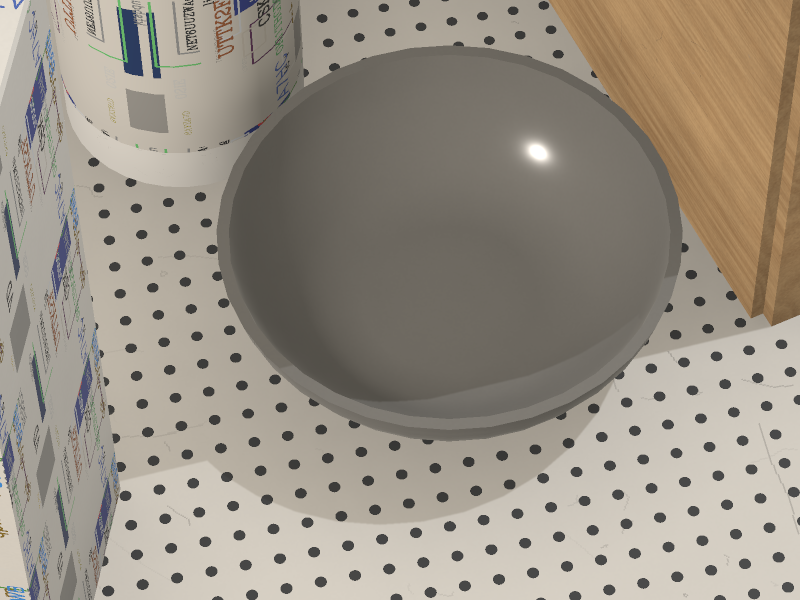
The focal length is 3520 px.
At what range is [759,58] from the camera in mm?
807

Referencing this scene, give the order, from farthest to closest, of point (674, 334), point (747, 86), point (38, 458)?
point (674, 334), point (747, 86), point (38, 458)

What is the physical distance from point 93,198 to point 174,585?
0.380 feet

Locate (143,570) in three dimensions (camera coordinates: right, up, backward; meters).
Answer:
(-0.061, -0.065, -0.844)

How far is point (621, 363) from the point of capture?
2.737ft

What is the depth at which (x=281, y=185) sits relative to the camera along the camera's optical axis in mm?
881

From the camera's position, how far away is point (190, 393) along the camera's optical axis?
2.857 ft

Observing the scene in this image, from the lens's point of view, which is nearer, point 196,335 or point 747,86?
point 747,86

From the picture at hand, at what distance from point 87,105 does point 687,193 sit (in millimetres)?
153

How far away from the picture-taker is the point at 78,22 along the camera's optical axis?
2.828ft

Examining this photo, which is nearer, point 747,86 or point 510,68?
point 747,86

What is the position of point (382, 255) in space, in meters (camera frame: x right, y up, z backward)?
(-0.004, 0.011, -0.888)

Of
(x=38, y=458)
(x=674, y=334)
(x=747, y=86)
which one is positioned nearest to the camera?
(x=38, y=458)

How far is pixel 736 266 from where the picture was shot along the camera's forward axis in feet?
2.875

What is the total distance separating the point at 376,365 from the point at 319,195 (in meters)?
0.049

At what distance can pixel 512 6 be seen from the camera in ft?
3.073

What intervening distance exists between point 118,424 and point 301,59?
11.0 cm

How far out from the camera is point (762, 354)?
2.872 feet

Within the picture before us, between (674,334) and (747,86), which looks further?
(674,334)

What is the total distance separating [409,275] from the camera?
88.5 cm

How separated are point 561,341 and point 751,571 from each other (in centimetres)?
7.7

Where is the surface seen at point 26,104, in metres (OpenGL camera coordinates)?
(-0.073, 0.038, -0.691)

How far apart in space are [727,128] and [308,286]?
0.373ft
